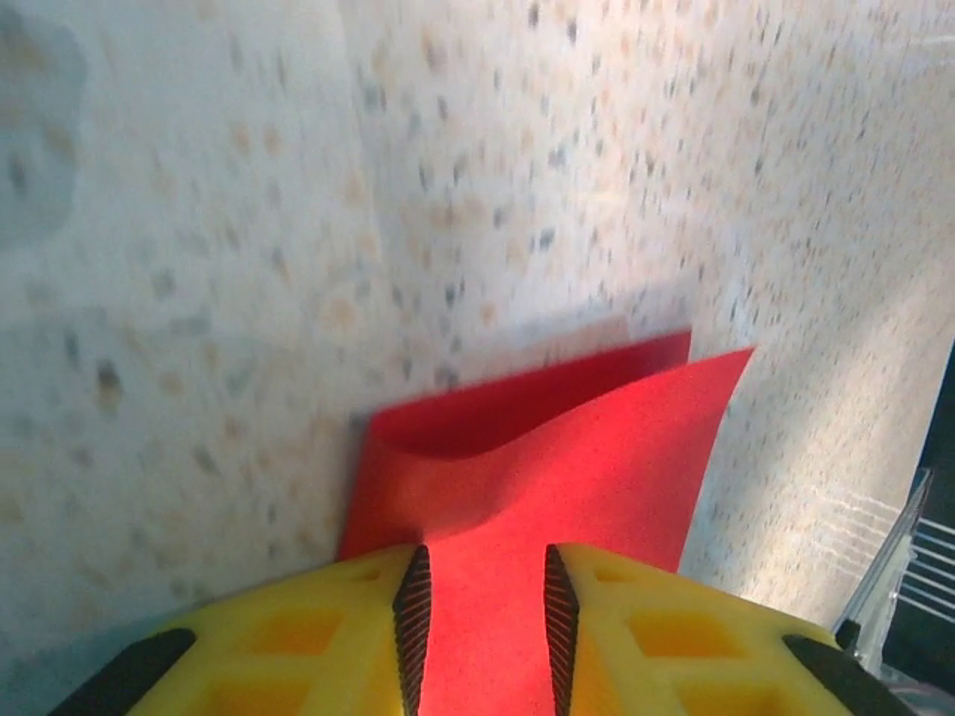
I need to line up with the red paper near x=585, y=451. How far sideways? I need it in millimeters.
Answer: Right 20 mm.
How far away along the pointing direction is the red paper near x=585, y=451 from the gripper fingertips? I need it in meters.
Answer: 0.03 m.
